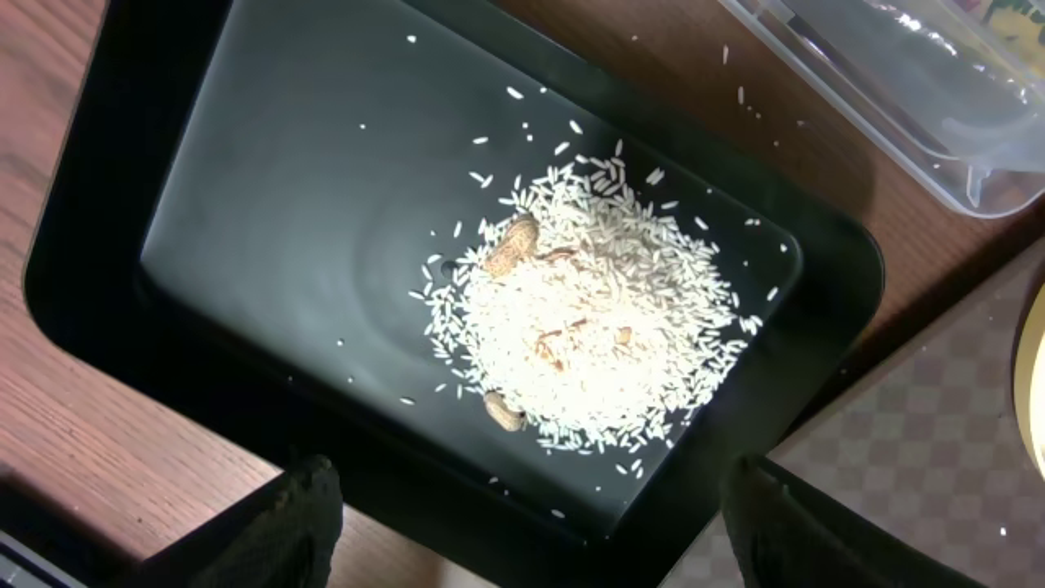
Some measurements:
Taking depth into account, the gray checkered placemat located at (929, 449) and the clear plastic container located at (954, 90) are 14.5 cm apart.
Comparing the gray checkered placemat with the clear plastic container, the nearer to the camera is the clear plastic container.
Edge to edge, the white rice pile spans 12.2 cm.
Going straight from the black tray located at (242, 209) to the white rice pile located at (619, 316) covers 16.5 cm.
